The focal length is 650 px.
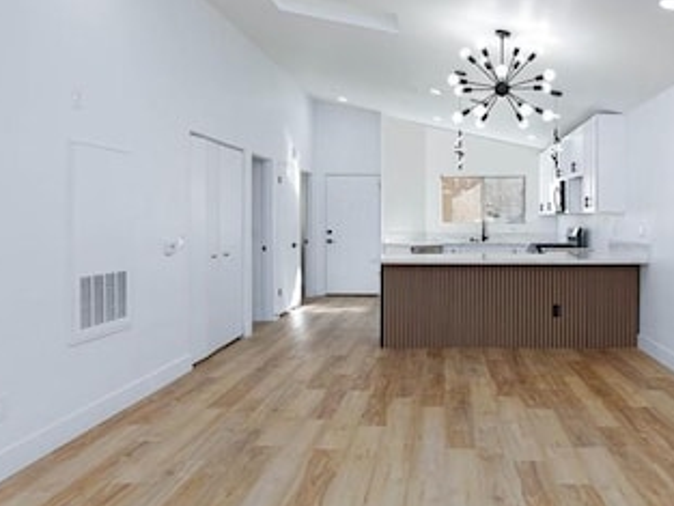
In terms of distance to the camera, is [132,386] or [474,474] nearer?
[474,474]

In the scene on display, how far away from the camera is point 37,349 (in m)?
3.68

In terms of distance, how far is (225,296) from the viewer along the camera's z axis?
661 centimetres

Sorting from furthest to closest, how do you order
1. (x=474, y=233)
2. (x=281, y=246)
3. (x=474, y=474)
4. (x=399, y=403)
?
(x=474, y=233)
(x=281, y=246)
(x=399, y=403)
(x=474, y=474)

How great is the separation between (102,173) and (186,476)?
74.9 inches

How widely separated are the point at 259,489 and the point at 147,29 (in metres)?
3.26

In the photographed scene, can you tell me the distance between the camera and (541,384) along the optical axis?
190 inches

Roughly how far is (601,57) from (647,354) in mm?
2787

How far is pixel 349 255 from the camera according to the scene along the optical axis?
417 inches

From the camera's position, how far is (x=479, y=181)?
10408 millimetres

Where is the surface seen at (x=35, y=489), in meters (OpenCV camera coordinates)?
(-1.33, 1.07, 3.33)

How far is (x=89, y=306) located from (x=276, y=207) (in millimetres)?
4192

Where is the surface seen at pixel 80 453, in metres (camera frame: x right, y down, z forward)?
(-1.31, 1.04, 3.78)

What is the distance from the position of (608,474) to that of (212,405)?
103 inches

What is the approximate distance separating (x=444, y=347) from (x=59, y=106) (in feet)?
13.1

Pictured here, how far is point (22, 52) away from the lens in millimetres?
3484

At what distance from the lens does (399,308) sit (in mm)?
6408

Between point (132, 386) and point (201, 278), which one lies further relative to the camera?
point (201, 278)

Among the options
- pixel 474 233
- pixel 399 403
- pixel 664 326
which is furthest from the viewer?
pixel 474 233

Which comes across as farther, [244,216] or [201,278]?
[244,216]

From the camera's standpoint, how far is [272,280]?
832cm

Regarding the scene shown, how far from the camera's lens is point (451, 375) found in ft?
17.0

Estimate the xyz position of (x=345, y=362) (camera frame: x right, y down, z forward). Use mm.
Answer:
(116, 949, 5799)
